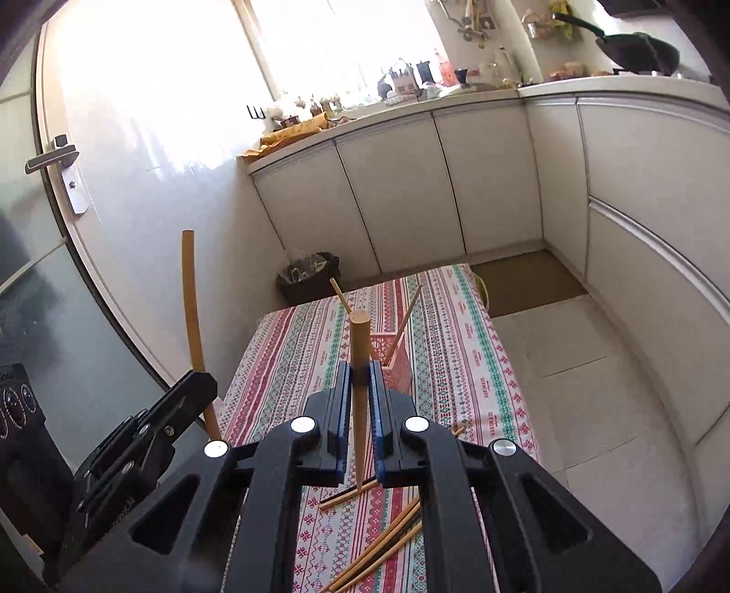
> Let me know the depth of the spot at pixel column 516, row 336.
83.2 cm
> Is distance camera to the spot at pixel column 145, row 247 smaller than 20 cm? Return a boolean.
false
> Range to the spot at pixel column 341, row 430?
7.7 cm
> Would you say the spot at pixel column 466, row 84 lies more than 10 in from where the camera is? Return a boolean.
true
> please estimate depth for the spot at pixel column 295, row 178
106.8 cm
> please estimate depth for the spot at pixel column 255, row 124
115.8 cm
